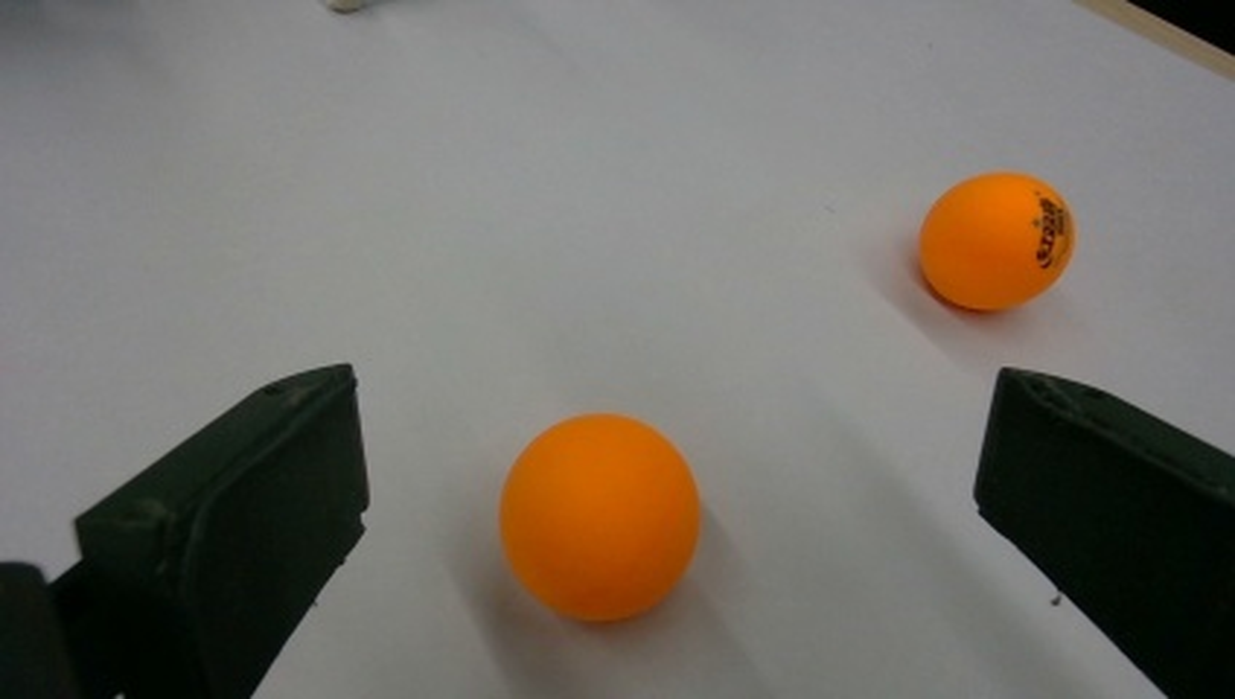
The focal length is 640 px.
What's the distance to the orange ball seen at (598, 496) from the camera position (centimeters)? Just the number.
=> 11.2
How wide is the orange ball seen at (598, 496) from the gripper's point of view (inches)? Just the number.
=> 1.5
